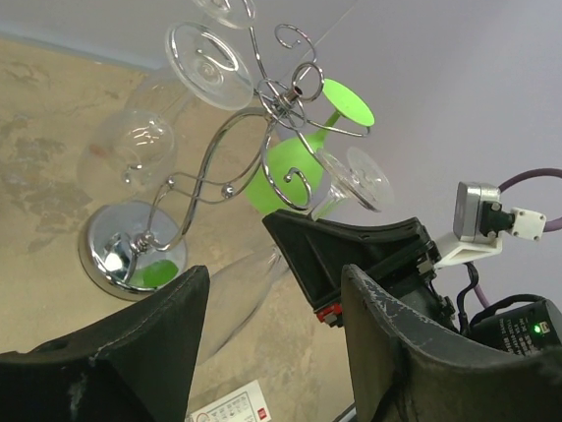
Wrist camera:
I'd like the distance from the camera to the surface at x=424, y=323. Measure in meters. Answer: The surface at x=424, y=323 sits about 0.09 meters away.
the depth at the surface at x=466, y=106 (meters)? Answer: Estimated at 0.70 meters.
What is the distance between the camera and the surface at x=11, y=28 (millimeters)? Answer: The depth is 584 millimeters.
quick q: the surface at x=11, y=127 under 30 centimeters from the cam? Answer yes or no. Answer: No.
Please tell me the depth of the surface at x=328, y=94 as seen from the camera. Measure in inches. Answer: 16 inches.
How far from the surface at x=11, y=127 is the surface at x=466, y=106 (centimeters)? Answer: Estimated: 73 centimeters.
